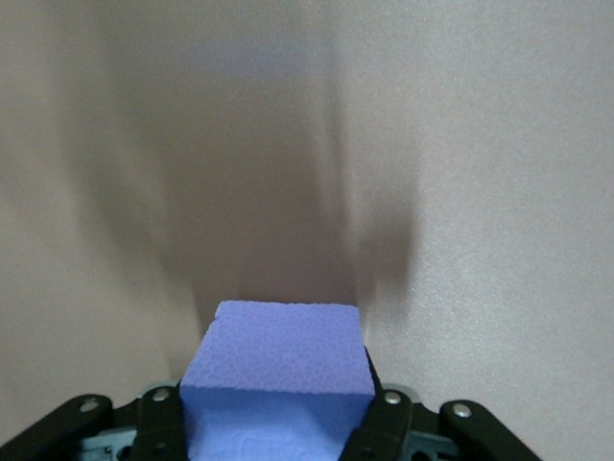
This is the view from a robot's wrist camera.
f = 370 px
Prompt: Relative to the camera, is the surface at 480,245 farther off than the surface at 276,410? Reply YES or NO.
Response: YES.

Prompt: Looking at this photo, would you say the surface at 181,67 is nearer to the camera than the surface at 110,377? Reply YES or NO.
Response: YES.

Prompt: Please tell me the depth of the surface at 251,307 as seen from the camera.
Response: About 6.1 inches.

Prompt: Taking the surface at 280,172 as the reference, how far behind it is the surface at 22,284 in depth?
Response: About 1.2 inches.

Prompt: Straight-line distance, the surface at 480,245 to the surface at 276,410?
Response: About 3.8 inches.

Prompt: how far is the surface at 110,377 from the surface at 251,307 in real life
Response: About 3.7 inches.

